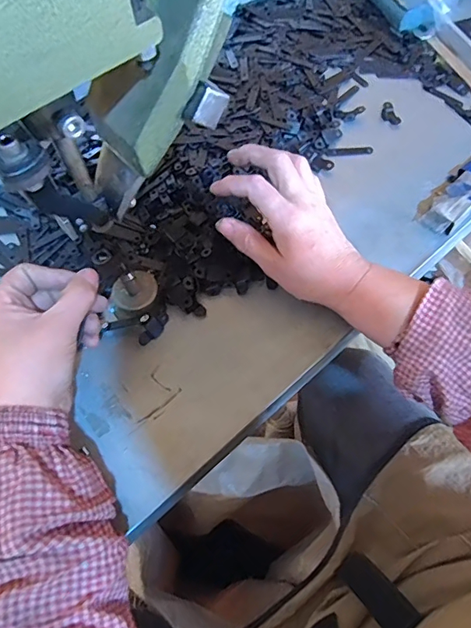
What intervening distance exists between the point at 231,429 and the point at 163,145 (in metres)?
0.22

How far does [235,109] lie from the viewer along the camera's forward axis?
1.667 ft

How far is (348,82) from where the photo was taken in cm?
55.1

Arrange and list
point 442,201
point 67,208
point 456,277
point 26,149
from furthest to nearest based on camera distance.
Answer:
1. point 456,277
2. point 442,201
3. point 67,208
4. point 26,149

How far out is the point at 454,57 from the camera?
1.858 feet

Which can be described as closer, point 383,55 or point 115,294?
point 115,294

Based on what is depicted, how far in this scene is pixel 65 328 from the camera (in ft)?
1.10

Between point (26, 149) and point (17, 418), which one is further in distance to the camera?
point (17, 418)

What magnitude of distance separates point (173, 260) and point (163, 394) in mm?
121

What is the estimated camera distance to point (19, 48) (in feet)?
0.63

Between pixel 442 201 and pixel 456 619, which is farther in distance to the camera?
pixel 442 201

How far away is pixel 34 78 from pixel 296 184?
0.738 ft

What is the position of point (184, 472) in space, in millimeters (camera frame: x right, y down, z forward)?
(-38, 120, 357)

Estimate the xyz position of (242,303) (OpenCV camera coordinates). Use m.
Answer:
(0.007, -0.009, 0.426)

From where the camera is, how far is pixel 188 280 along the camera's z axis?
0.42m

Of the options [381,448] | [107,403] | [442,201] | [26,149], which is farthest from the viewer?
[381,448]

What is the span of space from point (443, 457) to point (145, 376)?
353 mm

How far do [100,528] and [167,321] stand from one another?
0.18 metres

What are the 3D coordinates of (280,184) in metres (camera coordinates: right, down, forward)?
(0.037, -0.104, 0.383)

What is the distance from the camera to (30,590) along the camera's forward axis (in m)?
0.26

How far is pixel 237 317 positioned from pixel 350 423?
239 millimetres

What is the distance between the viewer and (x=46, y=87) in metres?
0.21

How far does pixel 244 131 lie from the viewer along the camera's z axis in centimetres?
49.2
